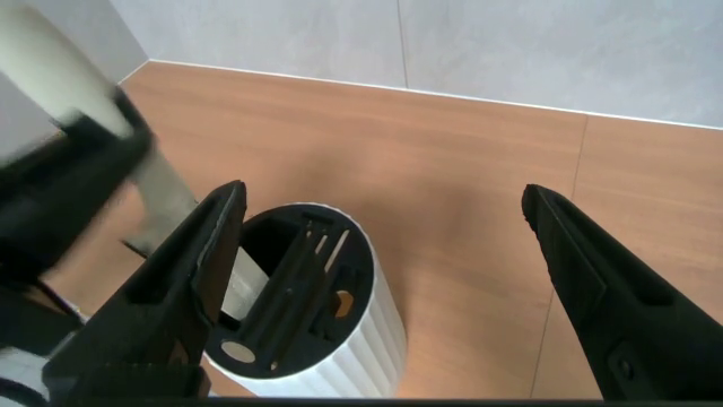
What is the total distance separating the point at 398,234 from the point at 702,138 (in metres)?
0.47

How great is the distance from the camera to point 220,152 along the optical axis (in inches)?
30.77

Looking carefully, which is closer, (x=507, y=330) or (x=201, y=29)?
(x=507, y=330)

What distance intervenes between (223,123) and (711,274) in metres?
0.88

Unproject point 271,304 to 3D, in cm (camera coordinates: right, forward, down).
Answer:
(-6.8, 28.8, 7.9)

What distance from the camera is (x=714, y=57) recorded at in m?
0.47

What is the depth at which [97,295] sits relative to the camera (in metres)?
0.58

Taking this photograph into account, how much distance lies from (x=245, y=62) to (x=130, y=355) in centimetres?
89.6

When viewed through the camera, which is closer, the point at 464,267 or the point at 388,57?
the point at 464,267

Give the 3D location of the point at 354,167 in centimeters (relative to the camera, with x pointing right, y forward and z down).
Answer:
(-1.0, 67.0, -6.4)

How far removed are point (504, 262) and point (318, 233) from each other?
0.29m

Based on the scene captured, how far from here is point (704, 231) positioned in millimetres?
473

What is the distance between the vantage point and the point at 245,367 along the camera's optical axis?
261 millimetres

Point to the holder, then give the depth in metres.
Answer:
[367, 328], 0.286 metres

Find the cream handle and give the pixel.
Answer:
[51, 62]

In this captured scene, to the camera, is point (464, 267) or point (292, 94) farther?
point (292, 94)

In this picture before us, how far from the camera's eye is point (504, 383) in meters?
0.40

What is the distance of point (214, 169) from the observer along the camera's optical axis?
74.8 centimetres

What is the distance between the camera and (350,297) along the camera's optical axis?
0.29 meters
